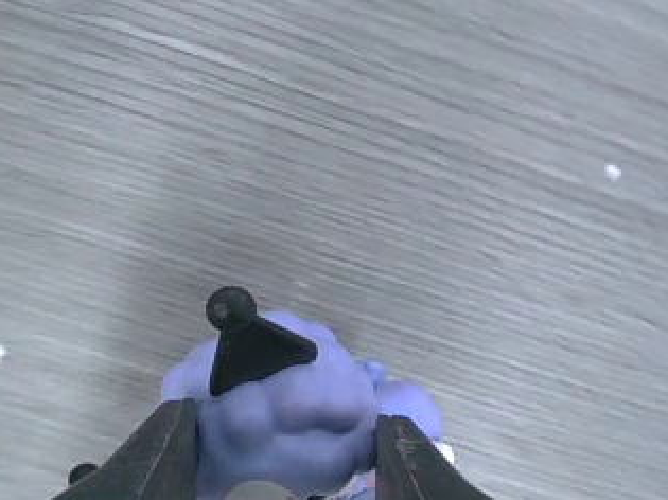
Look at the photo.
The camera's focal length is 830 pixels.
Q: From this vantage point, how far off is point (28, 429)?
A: About 20.7cm from the camera.
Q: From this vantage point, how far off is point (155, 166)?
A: About 21.7cm from the camera.
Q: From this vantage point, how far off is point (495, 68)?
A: About 23.3cm from the camera.
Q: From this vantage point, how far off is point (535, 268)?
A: About 23.0cm from the camera.
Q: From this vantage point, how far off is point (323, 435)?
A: About 13.8cm from the camera.
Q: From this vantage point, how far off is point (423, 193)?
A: About 22.7cm from the camera.
